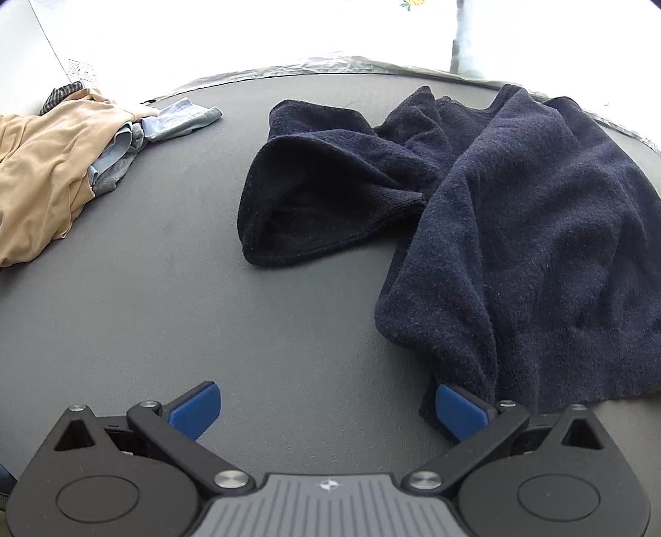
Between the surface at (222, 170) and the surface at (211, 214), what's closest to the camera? surface at (211, 214)
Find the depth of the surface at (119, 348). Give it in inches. 9.2
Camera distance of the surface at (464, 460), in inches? 2.4
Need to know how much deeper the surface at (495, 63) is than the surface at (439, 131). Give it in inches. 6.5
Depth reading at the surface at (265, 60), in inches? 23.3
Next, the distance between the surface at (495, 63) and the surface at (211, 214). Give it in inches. 23.2
